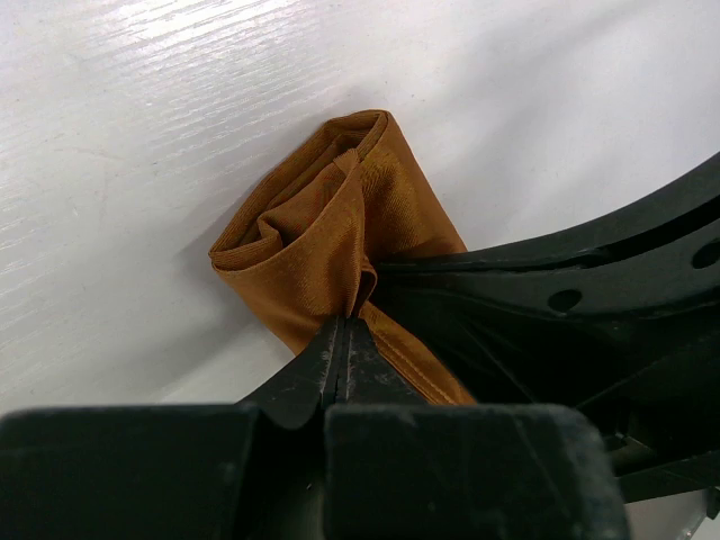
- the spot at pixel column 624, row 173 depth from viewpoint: 290 millimeters
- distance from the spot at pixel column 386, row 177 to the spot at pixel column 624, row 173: 220 millimeters
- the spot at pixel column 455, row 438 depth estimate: 32 millimeters
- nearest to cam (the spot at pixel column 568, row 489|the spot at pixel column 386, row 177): the spot at pixel column 568, row 489
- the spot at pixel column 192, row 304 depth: 152 millimeters
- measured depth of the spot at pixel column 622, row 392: 110 millimeters
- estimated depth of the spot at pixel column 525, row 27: 204 millimeters
